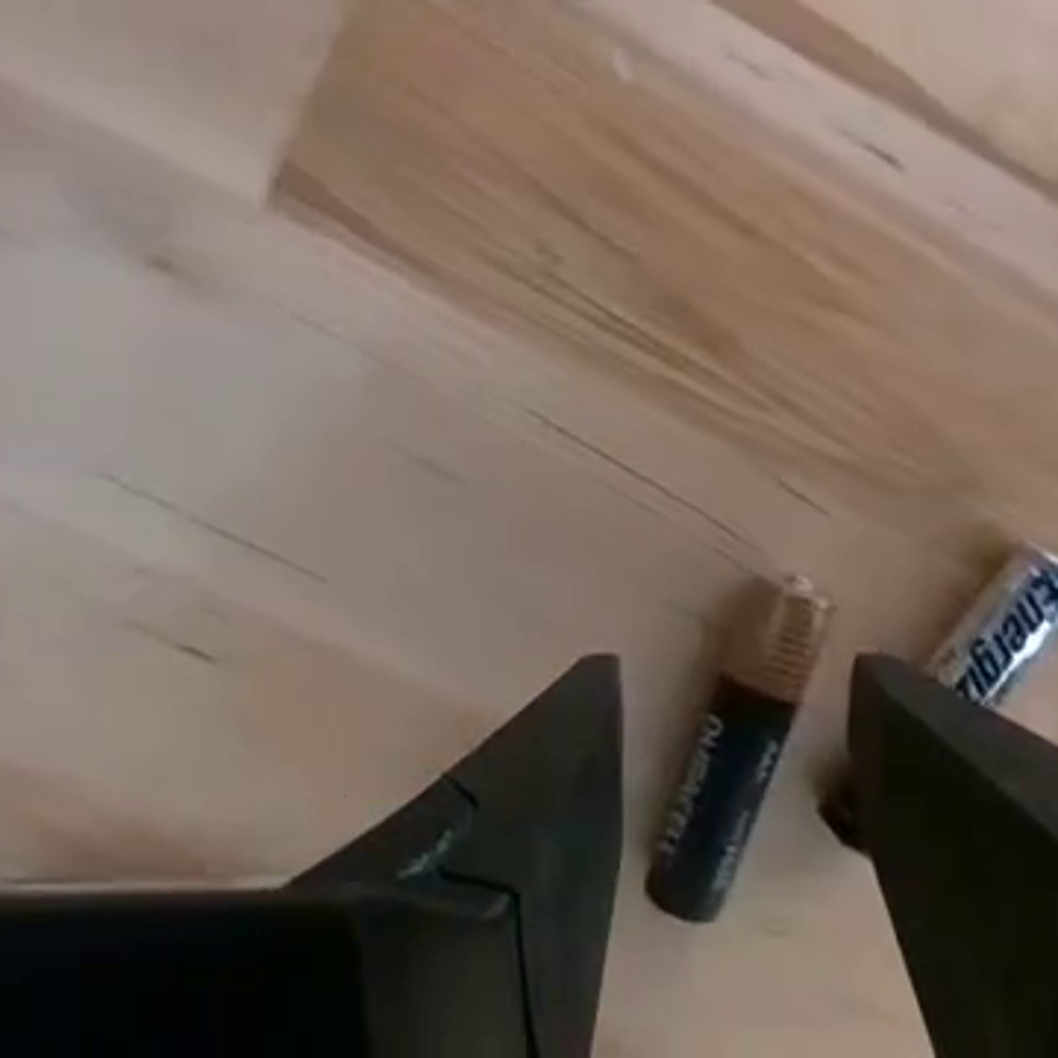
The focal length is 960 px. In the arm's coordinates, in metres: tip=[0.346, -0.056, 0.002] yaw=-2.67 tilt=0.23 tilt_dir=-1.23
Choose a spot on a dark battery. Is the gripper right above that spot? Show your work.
Dark battery: pixel (733, 792)
Where the gripper would land: (744, 672)
Gap right in the image ≈ -0.001 m
Gap up in the image ≈ -0.015 m
Image right, in the arm's axes = (cos(yaw), sin(yaw)) = (cos(-2.67), sin(-2.67)) = (-0.891, -0.454)
Image up, in the arm's axes = (-sin(yaw), cos(yaw)) = (0.454, -0.891)
Move = gap right × image right + gap up × image up = -0.001 × (-0.891, -0.454) + (-0.015) × (0.454, -0.891) = (-0.006, 0.014) m
Goal = tip + move = (0.346, -0.056) + (-0.006, 0.014) = (0.340, -0.042) m
Distance to move = √((-0.006)² + 0.014²) = 0.015 m
Lined up (within 0.02 m)? 0.015 < 0.02, so yes
